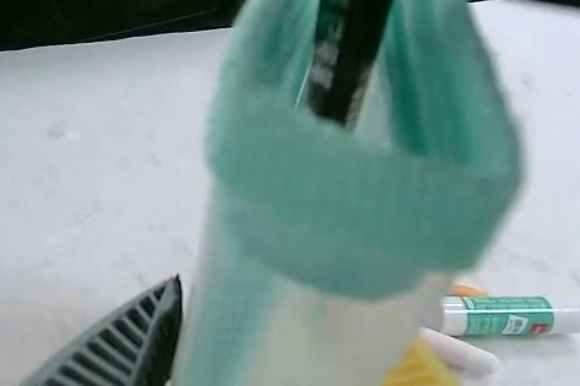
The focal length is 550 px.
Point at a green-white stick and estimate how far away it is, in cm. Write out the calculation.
Pixel: (511, 316)
Opposite edges: (515, 297), (515, 336)
Size in pixels = 336 - 297 = 39 px
Actual size ≈ 2.0 cm
Depth = focal length * actual size / size in pixels = 550 * 2.0 / 39 = 28.2 cm
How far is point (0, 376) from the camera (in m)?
0.266
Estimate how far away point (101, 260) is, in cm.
32.1
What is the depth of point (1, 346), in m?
0.278
